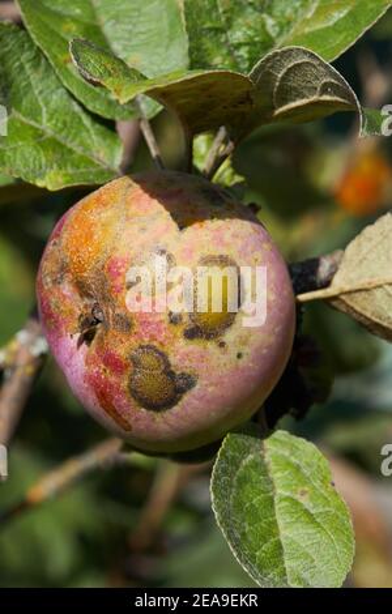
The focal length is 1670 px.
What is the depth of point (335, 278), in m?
0.44
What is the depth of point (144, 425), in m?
0.42
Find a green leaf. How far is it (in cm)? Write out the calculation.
Position in the image: (228, 89)
Endpoints: (81, 73), (356, 99)
Span in the image = sqrt((356 - 81)^2 + (99 - 73)^2) = 276 px
True span ≈ 6.7 cm
Distance from the camera = focal length * true span / span in the image = 1670 * 6.7 / 276 = 40.5 cm
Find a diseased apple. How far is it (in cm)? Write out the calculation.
Position in the image: (165, 344)
Endpoints: (120, 179), (207, 443)
Span in the image = sqrt((207 - 120)^2 + (443 - 179)^2) = 278 px
True span ≈ 6.9 cm
Distance from the camera = focal length * true span / span in the image = 1670 * 6.9 / 278 = 41.4 cm
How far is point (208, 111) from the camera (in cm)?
41.7
